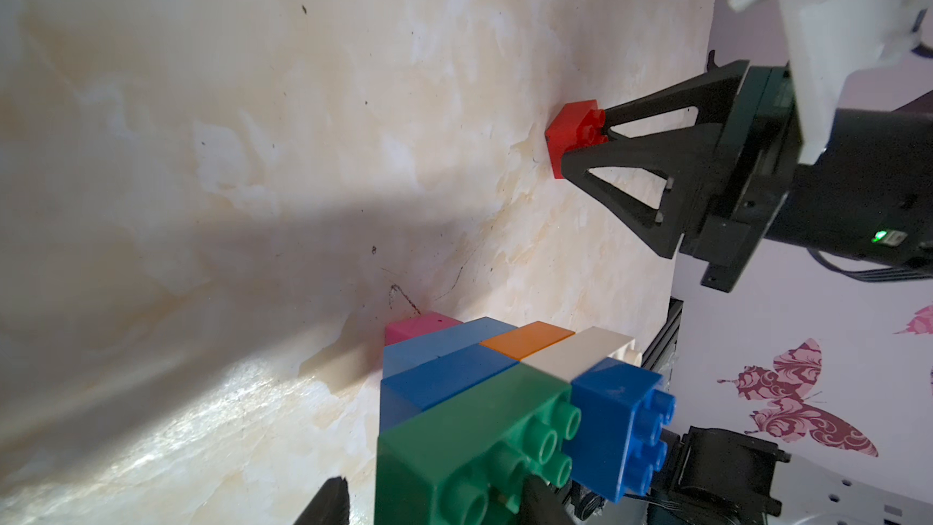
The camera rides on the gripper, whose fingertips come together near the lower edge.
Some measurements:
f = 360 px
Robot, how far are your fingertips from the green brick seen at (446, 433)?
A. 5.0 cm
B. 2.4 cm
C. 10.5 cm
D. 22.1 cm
B
